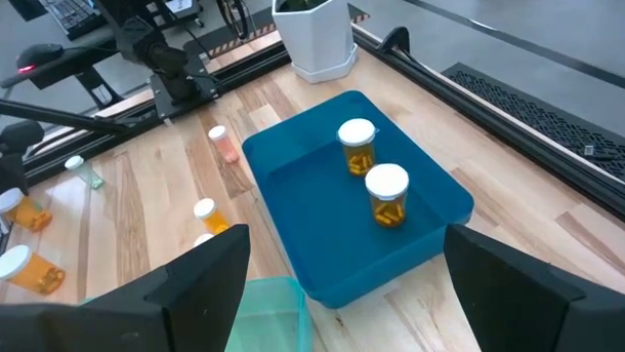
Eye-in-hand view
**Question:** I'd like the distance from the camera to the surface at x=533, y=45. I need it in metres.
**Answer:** Depth: 2.272 metres.

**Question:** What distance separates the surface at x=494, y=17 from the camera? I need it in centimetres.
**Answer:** Estimated at 264.0 centimetres.

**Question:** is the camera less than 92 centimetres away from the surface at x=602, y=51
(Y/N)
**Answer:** N

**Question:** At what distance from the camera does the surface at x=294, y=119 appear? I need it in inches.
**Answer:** That's 18.9 inches.

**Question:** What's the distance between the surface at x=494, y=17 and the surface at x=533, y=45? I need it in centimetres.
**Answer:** approx 52.0 centimetres

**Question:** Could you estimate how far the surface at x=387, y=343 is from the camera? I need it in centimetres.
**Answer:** Approximately 31.5 centimetres.

